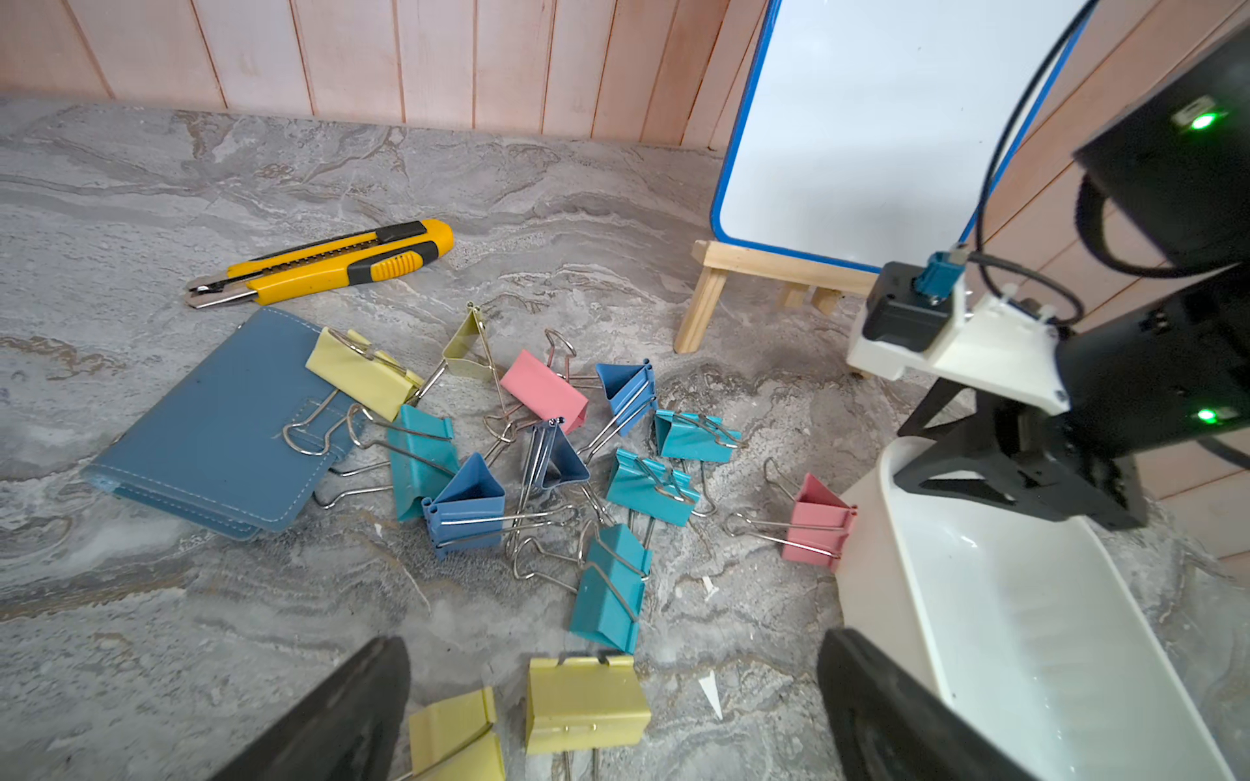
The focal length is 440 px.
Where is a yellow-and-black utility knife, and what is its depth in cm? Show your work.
Position in the image: (371, 256)
Edge pixels: (313, 242), (324, 290)
Apparent span = √((324 - 313)² + (290 - 242)²) = 49 px
Actual span ≈ 3.0 cm
Distance from the camera = focal length · actual span / apparent span = 440 · 3.0 / 49 = 26.9 cm
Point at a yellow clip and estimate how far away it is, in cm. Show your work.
Position in the image: (588, 709)
Edge pixels: (526, 706), (646, 702)
Apparent span = √((646 - 526)² + (706 - 702)²) = 120 px
Actual span ≈ 5.2 cm
Distance from the camera = focal length · actual span / apparent span = 440 · 5.2 / 120 = 19.1 cm
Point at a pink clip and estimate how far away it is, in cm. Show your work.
Position in the image: (553, 399)
Edge pixels: (511, 366), (582, 423)
Apparent span = √((582 - 511)² + (423 - 366)²) = 91 px
Actual span ≈ 5.3 cm
Distance from the camera = focal length · actual span / apparent span = 440 · 5.3 / 91 = 25.6 cm
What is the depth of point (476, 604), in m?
0.21
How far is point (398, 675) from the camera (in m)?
0.09
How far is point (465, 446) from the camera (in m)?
0.25
